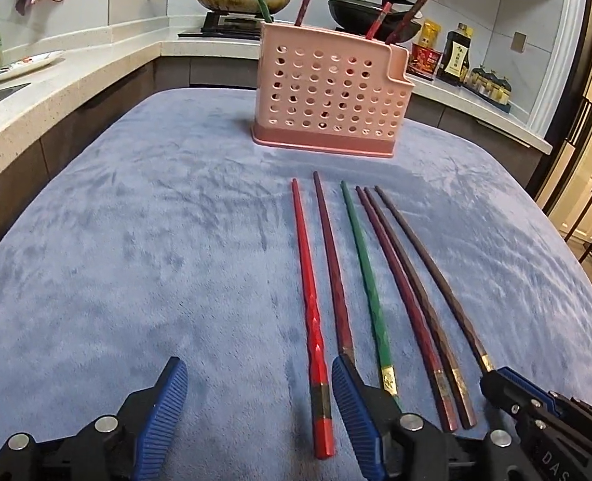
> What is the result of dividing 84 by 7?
12
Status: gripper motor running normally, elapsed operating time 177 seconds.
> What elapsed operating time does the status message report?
The reported elapsed operating time is 177 seconds.
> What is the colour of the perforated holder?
Pink
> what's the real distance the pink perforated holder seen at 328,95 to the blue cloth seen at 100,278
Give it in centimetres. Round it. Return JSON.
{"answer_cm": 29}
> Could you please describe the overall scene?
Several chopsticks of different colours are laid side by side on a blue surface in a kitchen, with a perforated container standing behind them. Pale counters holding cookware and condiments run along the background. Parts of black grippers with blue pads are visible at the lower edge.
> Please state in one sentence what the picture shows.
The picture shows a row of coloured chopsticks lying on a table in a kitchen, in front of a container holding more sticks.
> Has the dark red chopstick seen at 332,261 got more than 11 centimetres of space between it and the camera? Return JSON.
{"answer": true}
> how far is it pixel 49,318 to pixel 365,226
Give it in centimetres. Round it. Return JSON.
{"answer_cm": 25}
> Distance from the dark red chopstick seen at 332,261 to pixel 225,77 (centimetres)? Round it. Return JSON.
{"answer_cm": 69}
